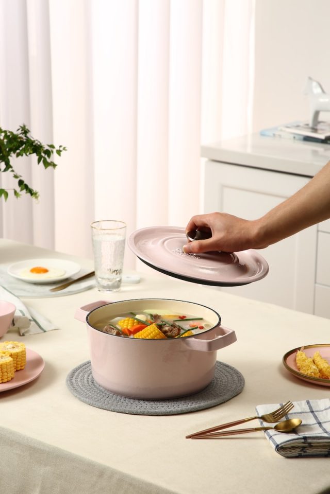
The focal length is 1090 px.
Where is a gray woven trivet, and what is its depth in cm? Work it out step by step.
Location: (184, 405)
Endpoints: (72, 392), (241, 389)
Size in pixels = √((241 − 72)² + (392 − 389)²) = 169 px
Real size ≈ 29.0 cm
Depth = focal length × real size ÷ size in pixels = 1090 × 29.0 ÷ 169 = 187.0 cm
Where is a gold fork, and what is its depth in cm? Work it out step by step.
Location: (264, 418)
Endpoints: (185, 436), (293, 407)
Size in pixels = √((293 − 185)² + (436 − 407)²) = 112 px
Real size ≈ 18.1 cm
Depth = focal length × real size ÷ size in pixels = 1090 × 18.1 ÷ 112 = 176.2 cm
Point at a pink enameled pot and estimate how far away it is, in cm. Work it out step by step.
Location: (152, 355)
Endpoints: (89, 345), (233, 341)
Size in pixels = √((233 − 89)² + (345 − 341)²) = 144 px
Real size ≈ 24.3 cm
Depth = focal length × real size ÷ size in pixels = 1090 × 24.3 ÷ 144 = 183.9 cm
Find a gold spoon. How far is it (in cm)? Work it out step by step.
Location: (278, 427)
Endpoints: (191, 438), (301, 421)
Size in pixels = √((301 − 191)² + (438 − 421)²) = 111 px
Real size ≈ 17.8 cm
Depth = focal length × real size ÷ size in pixels = 1090 × 17.8 ÷ 111 = 174.8 cm
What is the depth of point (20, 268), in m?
2.582
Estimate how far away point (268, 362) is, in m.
2.039
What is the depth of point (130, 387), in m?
1.849
